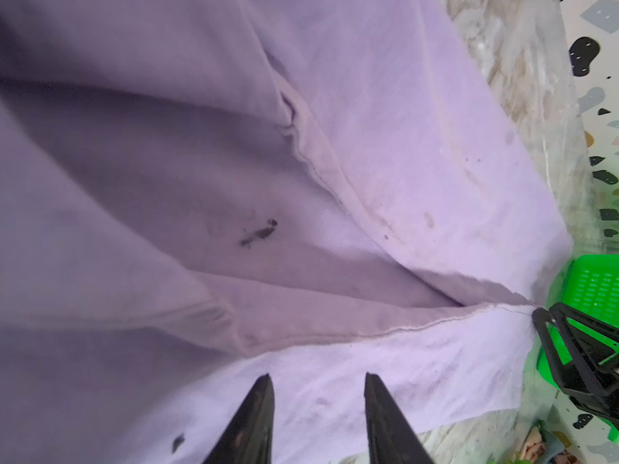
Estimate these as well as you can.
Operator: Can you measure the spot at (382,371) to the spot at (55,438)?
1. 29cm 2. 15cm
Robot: 2
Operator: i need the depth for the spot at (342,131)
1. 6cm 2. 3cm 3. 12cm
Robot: 3
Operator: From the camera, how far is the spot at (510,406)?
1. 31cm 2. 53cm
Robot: 1
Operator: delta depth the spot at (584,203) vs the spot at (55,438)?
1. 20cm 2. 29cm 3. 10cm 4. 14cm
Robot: 2
